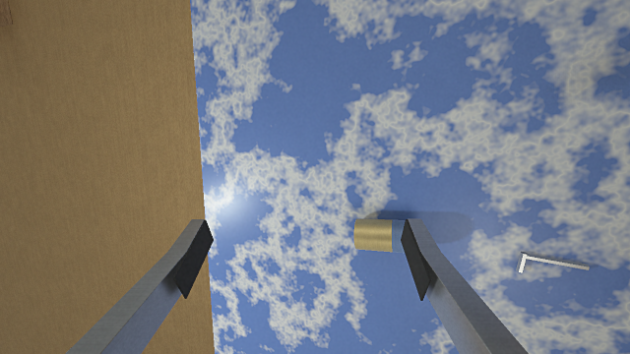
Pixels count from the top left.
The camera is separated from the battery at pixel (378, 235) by 19.7 cm.
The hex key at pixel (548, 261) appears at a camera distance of 17.9 cm.
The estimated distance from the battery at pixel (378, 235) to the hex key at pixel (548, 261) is 12.0 cm.
